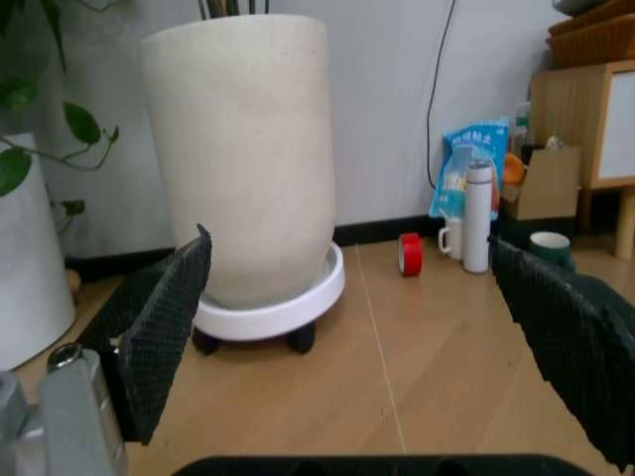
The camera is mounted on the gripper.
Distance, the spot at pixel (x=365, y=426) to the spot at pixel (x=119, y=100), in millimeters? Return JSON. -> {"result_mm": 1118}
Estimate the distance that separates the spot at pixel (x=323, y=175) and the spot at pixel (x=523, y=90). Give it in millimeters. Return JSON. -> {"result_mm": 829}
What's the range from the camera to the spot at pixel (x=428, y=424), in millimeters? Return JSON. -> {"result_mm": 532}
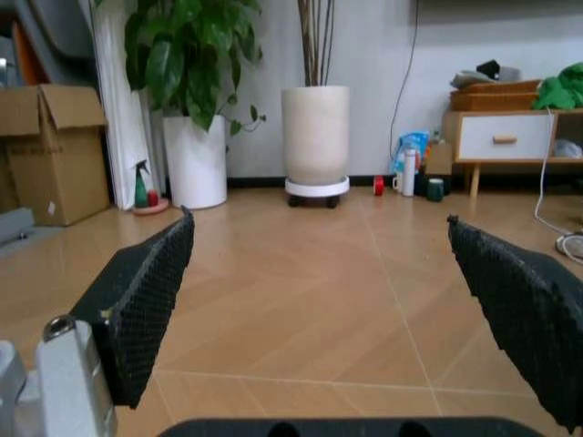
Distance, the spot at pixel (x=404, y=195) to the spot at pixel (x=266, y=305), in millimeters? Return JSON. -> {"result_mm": 1320}
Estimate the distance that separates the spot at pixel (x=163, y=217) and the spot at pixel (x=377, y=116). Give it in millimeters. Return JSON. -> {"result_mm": 1504}
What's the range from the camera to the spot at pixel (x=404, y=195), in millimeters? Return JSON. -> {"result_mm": 1892}
